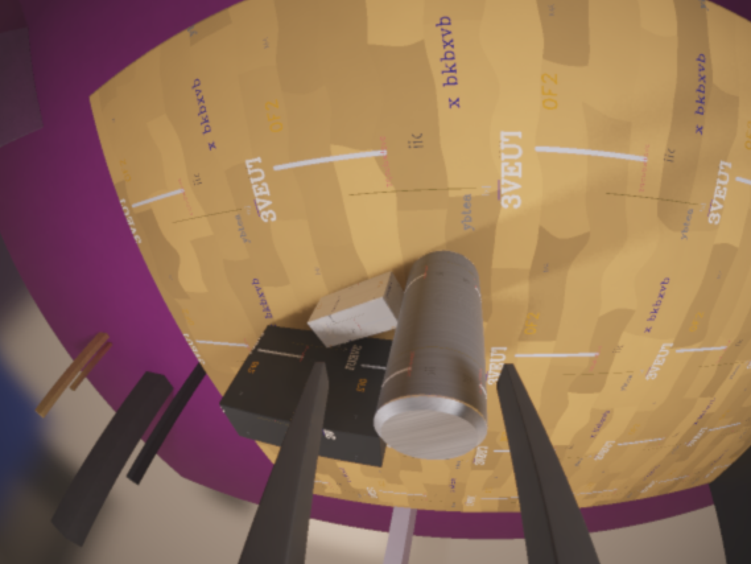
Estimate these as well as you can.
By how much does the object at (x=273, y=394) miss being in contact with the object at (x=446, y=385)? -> About 4.8 cm
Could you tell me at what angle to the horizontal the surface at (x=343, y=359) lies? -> About 90 deg
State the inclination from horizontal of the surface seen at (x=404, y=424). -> About 0 deg
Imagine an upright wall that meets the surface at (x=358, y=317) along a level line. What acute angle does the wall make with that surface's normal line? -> About 0 deg
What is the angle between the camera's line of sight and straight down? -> About 35 deg
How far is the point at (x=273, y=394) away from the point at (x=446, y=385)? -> About 16.3 cm
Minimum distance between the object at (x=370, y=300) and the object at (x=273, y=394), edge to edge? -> About 1.5 cm
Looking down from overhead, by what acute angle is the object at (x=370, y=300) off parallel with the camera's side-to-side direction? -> About 30 deg
